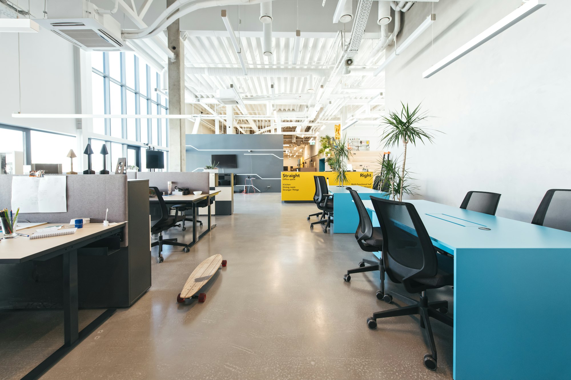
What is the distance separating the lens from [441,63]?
3.42m

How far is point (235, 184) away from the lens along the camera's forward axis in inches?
520

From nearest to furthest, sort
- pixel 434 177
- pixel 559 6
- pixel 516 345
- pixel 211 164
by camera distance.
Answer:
pixel 516 345 → pixel 559 6 → pixel 434 177 → pixel 211 164

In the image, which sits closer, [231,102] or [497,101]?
[497,101]

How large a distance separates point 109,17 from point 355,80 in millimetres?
9209

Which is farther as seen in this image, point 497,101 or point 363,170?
point 363,170

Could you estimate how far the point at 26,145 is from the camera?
6.42m

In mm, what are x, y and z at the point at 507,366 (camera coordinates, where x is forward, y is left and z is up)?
(1403, -1192, -950)

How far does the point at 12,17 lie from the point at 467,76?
23.6 feet

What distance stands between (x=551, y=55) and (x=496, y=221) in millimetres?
2187

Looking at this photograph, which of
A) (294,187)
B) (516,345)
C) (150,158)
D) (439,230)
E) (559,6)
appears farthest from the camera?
(294,187)

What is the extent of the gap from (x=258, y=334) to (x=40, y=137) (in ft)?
27.4

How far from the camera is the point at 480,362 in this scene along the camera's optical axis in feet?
4.61

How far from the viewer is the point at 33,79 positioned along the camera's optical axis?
625cm

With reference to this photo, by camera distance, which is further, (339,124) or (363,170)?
(339,124)

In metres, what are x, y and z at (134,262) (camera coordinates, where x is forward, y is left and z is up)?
(2.29, 1.32, -0.64)

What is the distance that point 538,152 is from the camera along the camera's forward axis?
3.02m

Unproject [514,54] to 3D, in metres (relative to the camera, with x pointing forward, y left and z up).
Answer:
(3.32, -2.92, 1.73)

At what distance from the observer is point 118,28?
3459 mm

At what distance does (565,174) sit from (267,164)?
37.3 feet

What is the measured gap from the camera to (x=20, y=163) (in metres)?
2.74

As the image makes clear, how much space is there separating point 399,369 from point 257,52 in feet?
29.5

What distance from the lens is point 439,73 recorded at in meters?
4.82
